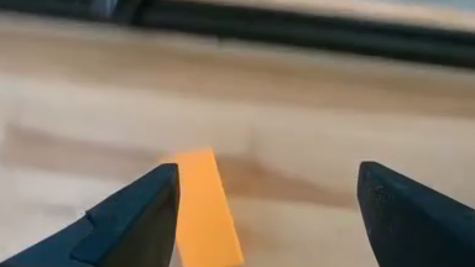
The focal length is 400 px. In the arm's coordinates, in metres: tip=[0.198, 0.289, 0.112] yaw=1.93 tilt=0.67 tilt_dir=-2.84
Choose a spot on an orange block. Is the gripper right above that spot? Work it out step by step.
Orange block: at (208, 215)
Where the gripper would land: (246, 215)
Error right in the image ~ -0.021 m
Error up in the image ~ -0.002 m
Image right, in the arm's axes = (cos(yaw), sin(yaw)) = (cos(1.93), sin(1.93)) = (-0.352, 0.936)
Image up, in the arm's axes = (-sin(yaw), cos(yaw)) = (-0.936, -0.352)
Move = error right * image right + error up * image up = -0.021 * (-0.352, 0.936) + (-0.002) * (-0.936, -0.352) = (0.009, -0.019) m
Target = tip + move = (0.198, 0.289) + (0.009, -0.019) = (0.207, 0.270) m
Distance to move = sqrt(0.009**2 + (-0.019)**2) = 0.021 m
Lined up (within 0.02 m)? 0.021 >= 0.02, so no
